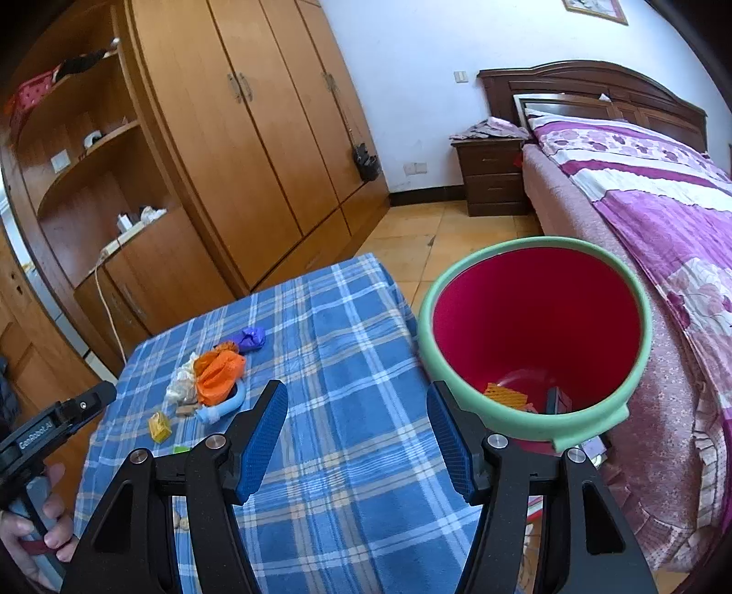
The distance from the camera to the nightstand at (492, 176) is 1.456 metres.
From the lens, point (513, 413) is about 0.172 metres away.
The nightstand at (492, 176) and the orange bag at (217, 374) sit about 1.780 metres from each other.
